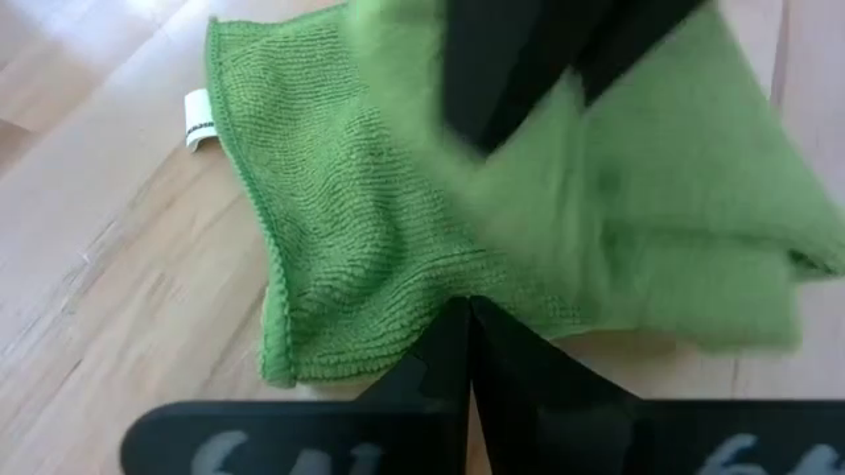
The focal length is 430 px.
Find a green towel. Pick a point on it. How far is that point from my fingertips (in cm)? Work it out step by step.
Where the fingertips would meet: pixel (466, 316), depth ≈ 11.0 cm
Green towel: pixel (643, 218), depth ≈ 12.0 cm
Ahead = object depth - fingertip depth = 12.0 - 11.0 = 1.0 cm
Right of the fingertips ≈ 5.1 cm
Down from the fingertips ≈ -2.6 cm
Distance = sqrt(ahead^2 + right^2 + down^2) = sqrt(1.0^2 + 5.1^2 + (-2.6)^2) = 5.8 cm
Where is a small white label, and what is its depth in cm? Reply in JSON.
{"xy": [201, 129], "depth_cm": 13.2}
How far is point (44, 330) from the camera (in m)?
0.109
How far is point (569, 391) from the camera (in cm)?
6.0
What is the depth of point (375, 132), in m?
0.130
